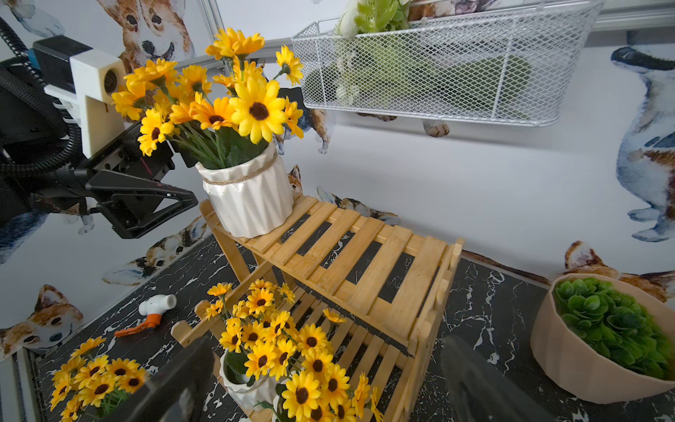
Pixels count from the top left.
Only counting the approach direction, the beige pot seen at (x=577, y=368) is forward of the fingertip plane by 5.1 inches.
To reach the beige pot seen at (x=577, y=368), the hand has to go right.
